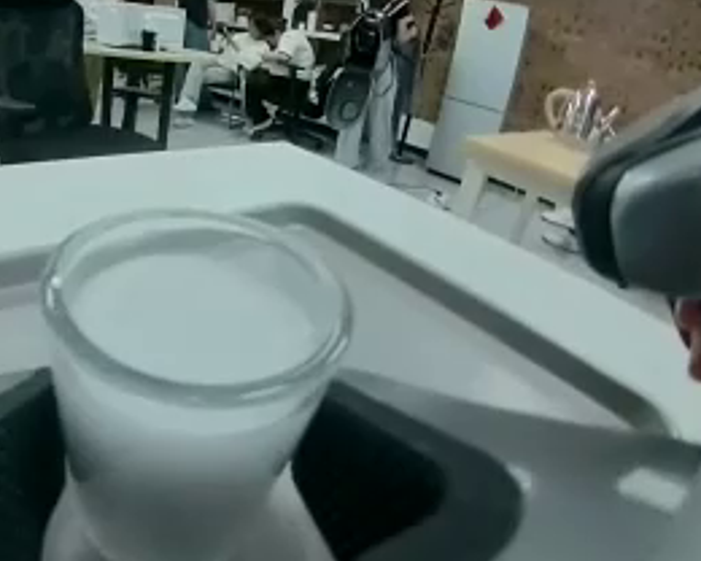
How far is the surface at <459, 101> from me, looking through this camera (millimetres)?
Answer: 3082 mm
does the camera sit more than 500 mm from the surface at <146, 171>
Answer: no
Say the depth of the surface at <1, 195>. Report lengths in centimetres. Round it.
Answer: 21 cm
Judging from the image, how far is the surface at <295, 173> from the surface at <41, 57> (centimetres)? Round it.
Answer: 132 cm
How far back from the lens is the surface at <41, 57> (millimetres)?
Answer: 990 mm
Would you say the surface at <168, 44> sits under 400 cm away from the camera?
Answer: yes
